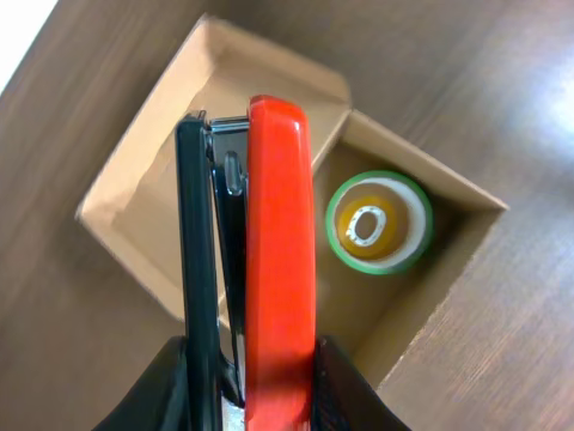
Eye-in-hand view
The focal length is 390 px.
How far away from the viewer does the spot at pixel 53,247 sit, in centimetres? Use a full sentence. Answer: From the viewpoint of this photo, the spot at pixel 53,247 is 40.9 cm away.
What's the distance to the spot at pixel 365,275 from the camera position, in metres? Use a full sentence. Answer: From the viewpoint of this photo, the spot at pixel 365,275 is 0.391 m away.
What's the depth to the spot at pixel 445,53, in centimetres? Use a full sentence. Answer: Measured from the camera, the spot at pixel 445,53 is 39.2 cm away.
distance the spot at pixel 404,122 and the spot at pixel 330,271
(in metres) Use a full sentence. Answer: The spot at pixel 404,122 and the spot at pixel 330,271 are 0.164 m apart.
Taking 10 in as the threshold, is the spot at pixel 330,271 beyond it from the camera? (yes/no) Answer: Yes
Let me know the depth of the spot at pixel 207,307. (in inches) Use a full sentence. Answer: The spot at pixel 207,307 is at a depth of 3.2 in.
